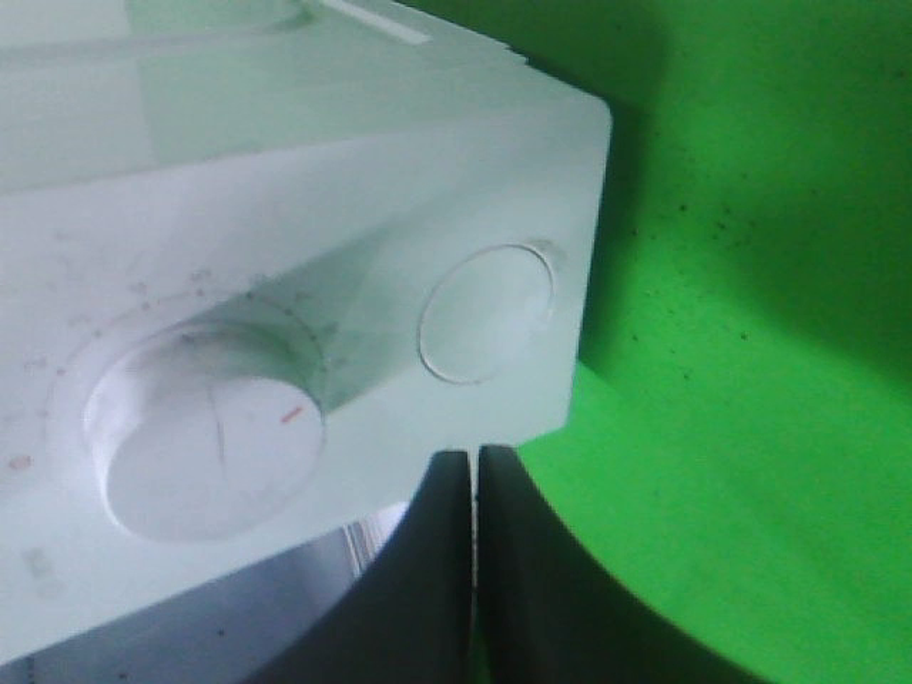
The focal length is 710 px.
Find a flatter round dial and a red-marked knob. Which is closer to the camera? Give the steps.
Flatter round dial: pixel (483, 315), depth ≈ 14.8 cm
Red-marked knob: pixel (200, 428), depth ≈ 11.2 cm
Compare the depths: 11.2 < 14.8
Closer to the camera: red-marked knob
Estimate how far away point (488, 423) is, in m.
0.170
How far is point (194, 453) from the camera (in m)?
0.115
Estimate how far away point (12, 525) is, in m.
0.126
